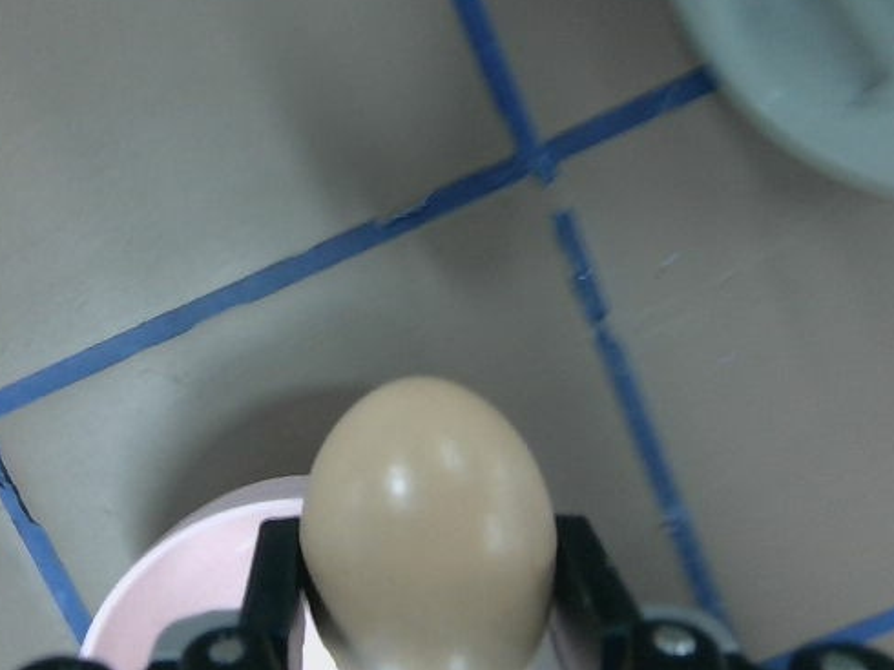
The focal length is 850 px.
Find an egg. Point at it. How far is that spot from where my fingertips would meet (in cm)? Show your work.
Where the fingertips would meet: pixel (422, 571), depth ≈ 16.0 cm
Egg: pixel (427, 524), depth ≈ 13.8 cm
Forward = object depth - fingertip depth = 13.8 - 16.0 = -2.2 cm
Right of the fingertips ≈ -0.1 cm
Down from the fingertips ≈ -1.5 cm
Distance = sqrt(forward^2 + right^2 + down^2) = sqrt((-2.2)^2 + (-0.1)^2 + (-1.5)^2) = 2.7 cm
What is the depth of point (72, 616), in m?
0.347
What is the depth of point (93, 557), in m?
0.343
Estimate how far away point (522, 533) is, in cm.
14.0
